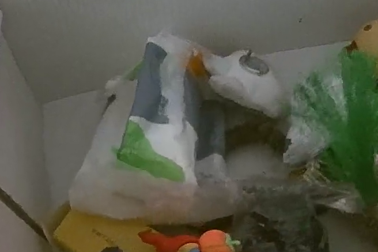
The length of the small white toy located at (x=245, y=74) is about 5 centimetres.
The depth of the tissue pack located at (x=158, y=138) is 18 centimetres.
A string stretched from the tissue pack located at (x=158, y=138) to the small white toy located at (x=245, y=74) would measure 8 centimetres.
